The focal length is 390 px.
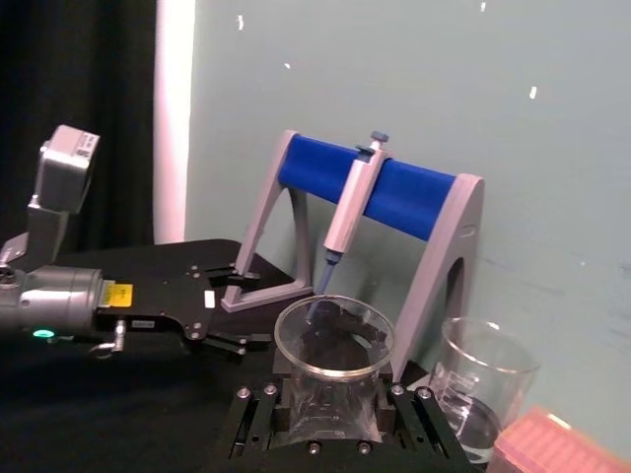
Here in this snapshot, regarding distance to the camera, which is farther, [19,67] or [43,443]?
[19,67]

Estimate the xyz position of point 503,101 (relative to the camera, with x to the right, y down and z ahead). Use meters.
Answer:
(0.206, -0.147, 0.417)

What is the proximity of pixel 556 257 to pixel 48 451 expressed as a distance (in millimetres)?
504

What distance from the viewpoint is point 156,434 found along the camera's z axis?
36.1 centimetres

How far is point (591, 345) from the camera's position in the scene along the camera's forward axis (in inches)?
14.82

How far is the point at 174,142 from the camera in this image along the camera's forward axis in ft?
3.242

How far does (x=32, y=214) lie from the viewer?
24.6 centimetres

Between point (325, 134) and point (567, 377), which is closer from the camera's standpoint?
point (567, 377)

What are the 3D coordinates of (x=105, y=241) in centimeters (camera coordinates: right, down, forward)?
(-53.2, 1.4, 99.1)

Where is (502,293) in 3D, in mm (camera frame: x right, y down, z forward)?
(215, 64, 438)

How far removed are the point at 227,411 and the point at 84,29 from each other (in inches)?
32.73

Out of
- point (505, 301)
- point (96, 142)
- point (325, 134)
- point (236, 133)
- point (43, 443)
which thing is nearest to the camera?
point (96, 142)

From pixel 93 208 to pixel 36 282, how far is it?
2.342 feet

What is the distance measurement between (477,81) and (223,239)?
59.2cm

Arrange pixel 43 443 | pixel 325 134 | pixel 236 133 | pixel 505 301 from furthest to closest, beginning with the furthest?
pixel 236 133 > pixel 325 134 > pixel 505 301 > pixel 43 443

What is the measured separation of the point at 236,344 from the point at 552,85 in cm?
39.3

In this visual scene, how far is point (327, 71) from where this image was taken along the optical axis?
0.613 meters

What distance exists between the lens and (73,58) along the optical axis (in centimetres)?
80.4

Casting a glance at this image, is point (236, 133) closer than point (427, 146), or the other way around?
point (427, 146)

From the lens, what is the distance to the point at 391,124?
532 mm

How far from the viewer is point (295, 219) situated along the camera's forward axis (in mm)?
624

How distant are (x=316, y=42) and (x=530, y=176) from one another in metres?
0.400

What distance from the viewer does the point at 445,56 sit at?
46.2 cm
